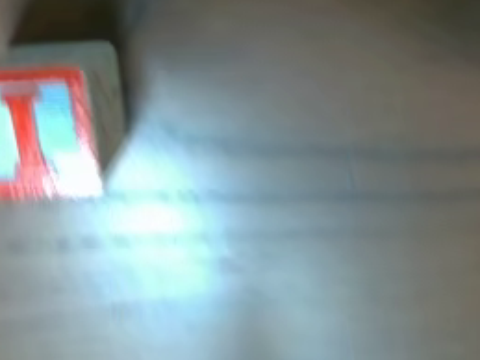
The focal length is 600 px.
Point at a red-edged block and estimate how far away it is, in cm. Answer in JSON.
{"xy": [25, 104], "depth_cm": 13.1}
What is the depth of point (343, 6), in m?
0.149
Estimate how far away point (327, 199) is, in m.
0.168
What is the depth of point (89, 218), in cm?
17.4
